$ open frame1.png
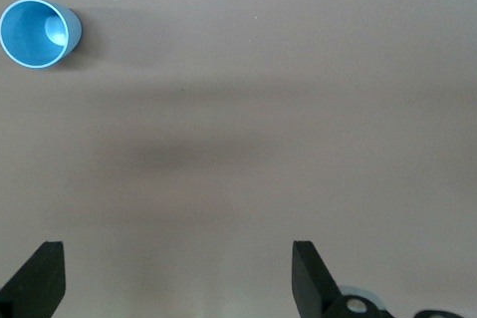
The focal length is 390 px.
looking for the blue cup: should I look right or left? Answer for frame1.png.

left

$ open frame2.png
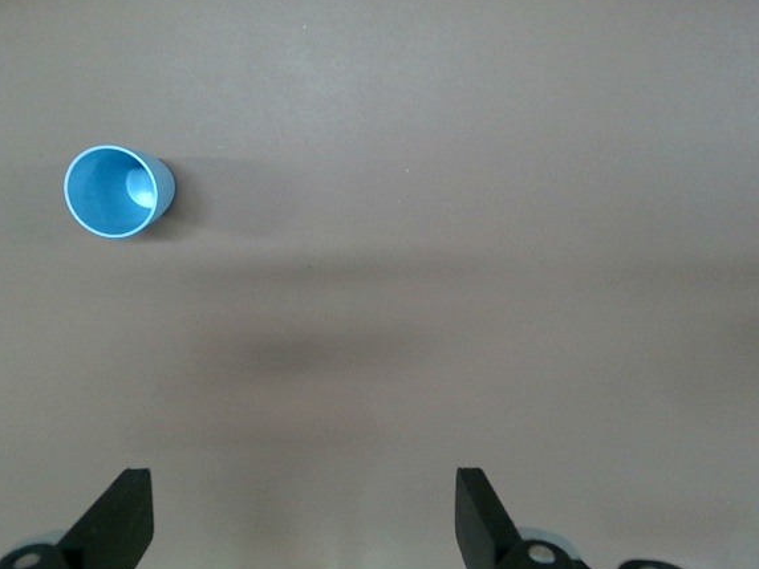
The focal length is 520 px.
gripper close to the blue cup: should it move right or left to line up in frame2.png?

left

